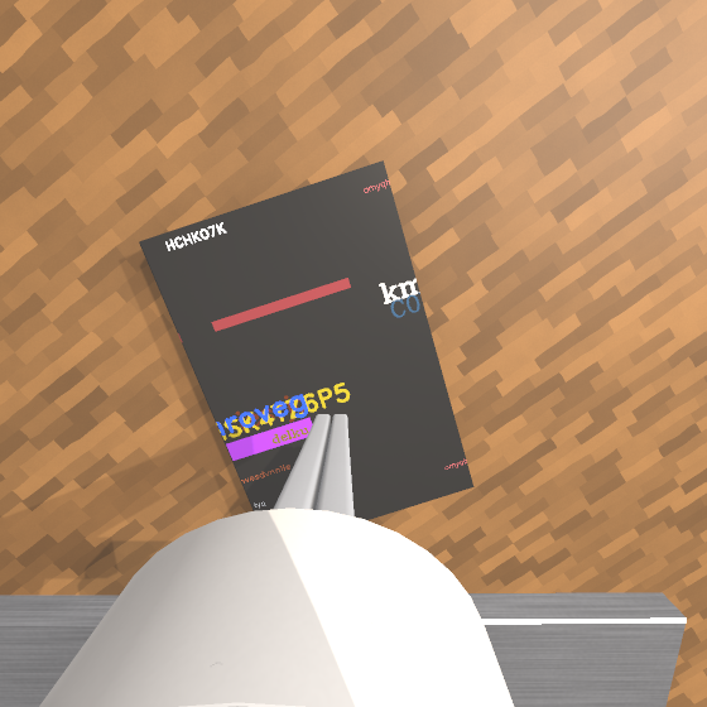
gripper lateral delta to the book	Left: 1.1 centimeters.
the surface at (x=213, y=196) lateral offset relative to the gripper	Left: 6.5 centimeters.
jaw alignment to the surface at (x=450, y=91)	Right: 6.0 centimeters / up: 16.0 centimeters.
